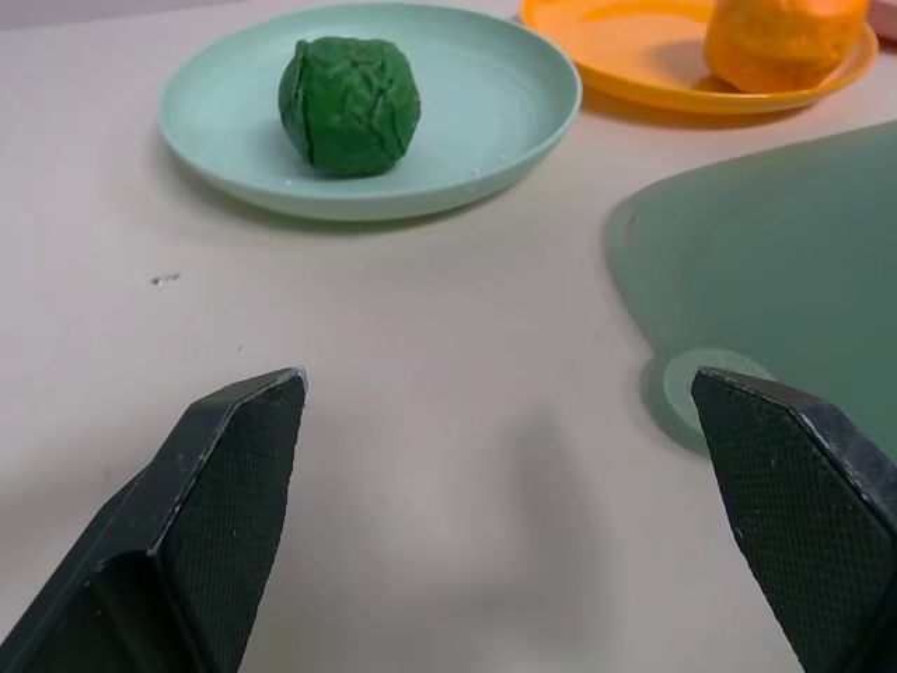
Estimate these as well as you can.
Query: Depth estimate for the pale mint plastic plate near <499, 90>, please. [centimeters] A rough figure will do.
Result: 29 centimeters.
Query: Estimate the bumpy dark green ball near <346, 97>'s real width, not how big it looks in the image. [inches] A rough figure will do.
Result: It measures about 2 inches.
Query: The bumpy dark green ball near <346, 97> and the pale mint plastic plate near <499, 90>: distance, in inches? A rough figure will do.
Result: That's roughly 4 inches.
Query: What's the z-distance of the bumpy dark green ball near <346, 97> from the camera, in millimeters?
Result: 218 millimeters from the camera.
